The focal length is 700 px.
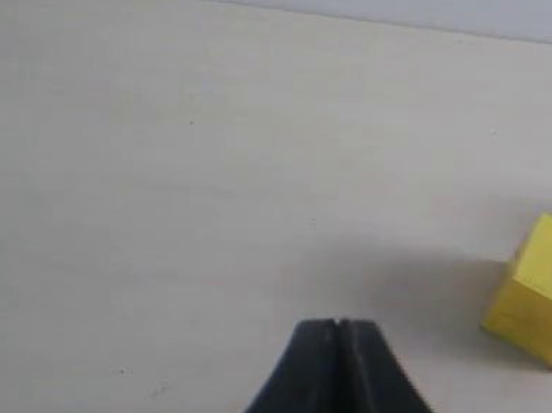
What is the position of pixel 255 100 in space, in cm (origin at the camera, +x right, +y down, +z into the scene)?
(-1.6, -8.3, 54.9)

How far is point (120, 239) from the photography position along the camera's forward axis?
45.9 cm

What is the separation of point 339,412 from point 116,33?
525 millimetres

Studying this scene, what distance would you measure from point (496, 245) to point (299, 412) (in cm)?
43.3

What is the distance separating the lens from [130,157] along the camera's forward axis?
0.500 meters

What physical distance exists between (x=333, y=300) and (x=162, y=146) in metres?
0.168

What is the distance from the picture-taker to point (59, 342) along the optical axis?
0.413 m

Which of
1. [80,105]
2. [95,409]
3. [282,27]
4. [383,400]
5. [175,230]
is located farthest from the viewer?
[282,27]

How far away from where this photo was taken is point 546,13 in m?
0.610

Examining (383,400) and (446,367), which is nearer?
(383,400)

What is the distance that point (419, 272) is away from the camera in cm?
46.9

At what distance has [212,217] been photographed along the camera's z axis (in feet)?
1.563

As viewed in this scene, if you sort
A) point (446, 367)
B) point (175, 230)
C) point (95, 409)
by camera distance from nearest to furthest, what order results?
point (95, 409)
point (446, 367)
point (175, 230)

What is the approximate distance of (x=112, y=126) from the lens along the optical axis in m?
0.515

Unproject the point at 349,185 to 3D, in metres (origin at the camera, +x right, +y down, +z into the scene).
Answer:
(0.054, -0.016, 0.508)

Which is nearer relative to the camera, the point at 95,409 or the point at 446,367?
the point at 95,409

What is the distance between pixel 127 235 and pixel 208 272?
0.057 meters

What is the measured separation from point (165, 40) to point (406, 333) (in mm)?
307

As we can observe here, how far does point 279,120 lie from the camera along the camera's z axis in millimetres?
538

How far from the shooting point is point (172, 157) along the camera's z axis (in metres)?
0.504

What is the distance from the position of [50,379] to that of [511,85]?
0.431 meters

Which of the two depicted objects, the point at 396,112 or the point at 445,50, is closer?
the point at 396,112

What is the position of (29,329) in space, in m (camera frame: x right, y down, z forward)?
(-0.138, 0.069, 0.416)
